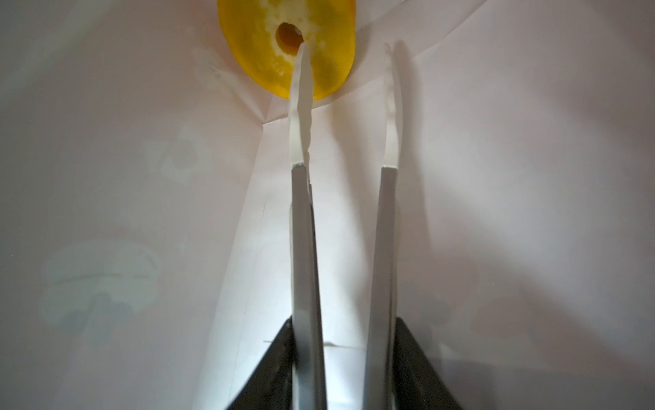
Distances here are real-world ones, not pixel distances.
How far is the spot at pixel <431, 373> to the spot at pixel <276, 352>? Roughly is fine. 0.05 m
Which is further into the scene, the spot at pixel <259, 388> or the spot at pixel <394, 321>? the spot at pixel <394, 321>
Find the depth of the spot at pixel <379, 324>. Roughly is fine. 0.09 m
Where along the depth axis is the spot at pixel <371, 376>, counting from the camera? Roughly is fine. 0.08 m
how far away is the spot at pixel <431, 373> from the camera in this shot
Roughly is fine. 0.07 m
What's the camera's distance to the spot at pixel <276, 352>? Roughly is fine. 0.07 m
In this image, is the spot at pixel <538, 181> over 0.21 m away from the camera? no
The spot at pixel <379, 324> to the spot at pixel <538, 181>, how far? Roughly is fine. 0.09 m
